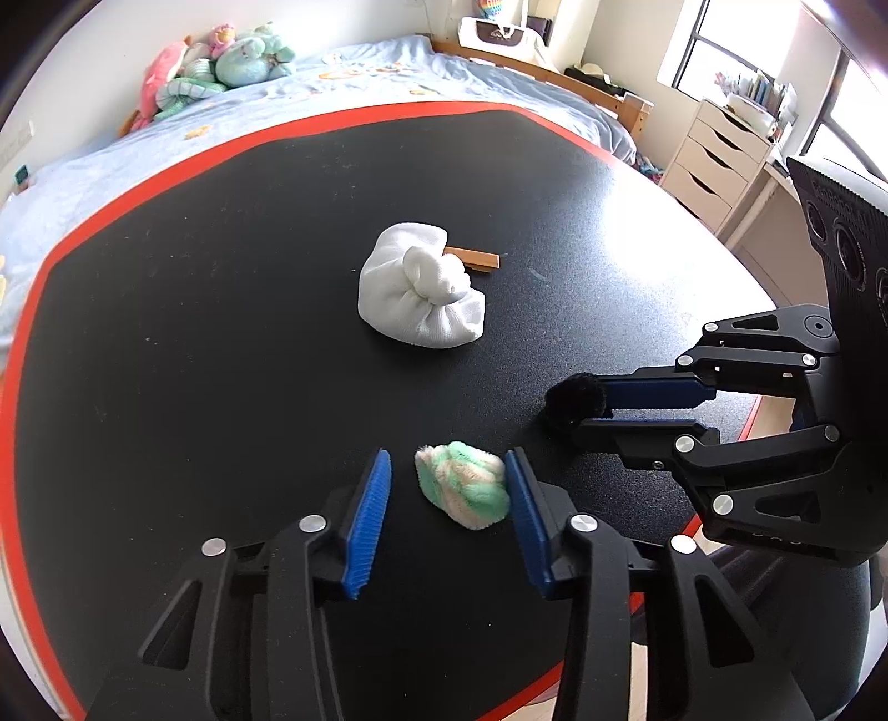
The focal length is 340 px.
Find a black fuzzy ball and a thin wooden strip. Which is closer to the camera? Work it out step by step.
Black fuzzy ball: pixel (575, 396), depth ≈ 13.2 cm
Thin wooden strip: pixel (478, 257), depth ≈ 18.6 cm
Comparison: 13.2 < 18.6
Closer: black fuzzy ball
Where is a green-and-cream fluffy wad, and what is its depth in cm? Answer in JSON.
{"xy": [463, 483], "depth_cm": 11.4}
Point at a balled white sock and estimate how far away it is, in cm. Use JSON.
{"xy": [419, 285], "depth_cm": 12.8}
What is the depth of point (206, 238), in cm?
18.0
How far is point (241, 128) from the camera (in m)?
0.431
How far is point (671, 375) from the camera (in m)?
0.120
